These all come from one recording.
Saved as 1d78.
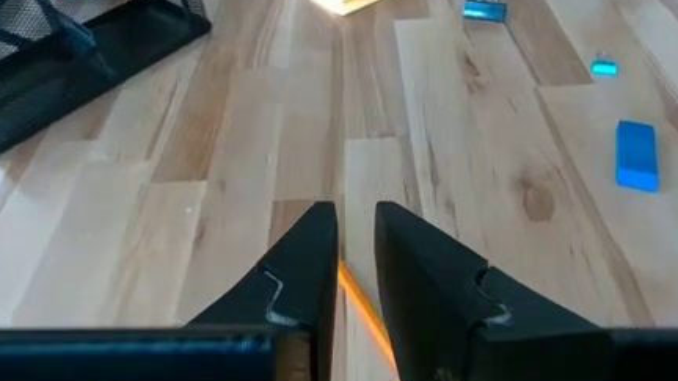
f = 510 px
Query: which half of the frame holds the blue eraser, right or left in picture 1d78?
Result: Right
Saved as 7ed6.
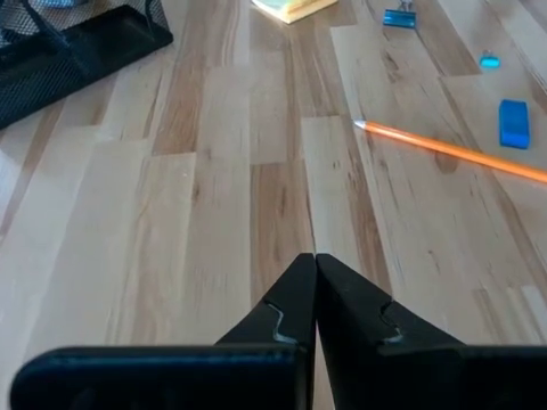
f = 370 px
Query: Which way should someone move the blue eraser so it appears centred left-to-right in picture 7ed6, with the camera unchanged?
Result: Left
